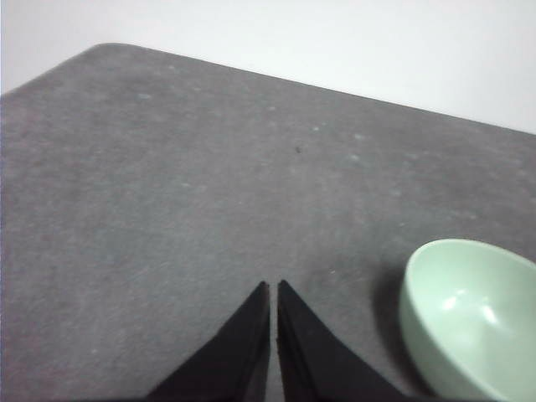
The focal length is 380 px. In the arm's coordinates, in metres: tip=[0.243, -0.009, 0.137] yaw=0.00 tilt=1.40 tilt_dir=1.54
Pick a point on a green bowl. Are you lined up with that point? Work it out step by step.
Green bowl: at (469, 319)
Going straight down, the gripper lands: below the picture
Offset right in the picture ≈ 0.172 m
Offset up in the picture ≈ 0.114 m
Picture right, in the arm's axes = (cos(yaw), sin(yaw)) = (cos(0.00), sin(0.00)) = (1.000, 0.000)
Picture up, in the arm's axes = (-sin(yaw), cos(yaw)) = (0.000, 1.000)
Move = offset right · picture right + offset up · picture up = 0.172 · (1.000, 0.000) + 0.114 · (0.000, 1.000) = (0.172, 0.114) m
Goal = tip + move = (0.243, -0.009) + (0.172, 0.114) = (0.415, 0.105) m
Length of the move = √(0.172² + 0.114²) = 0.206 m
Lined up (within 0.02 m)? 0.206 ≥ 0.02, so no
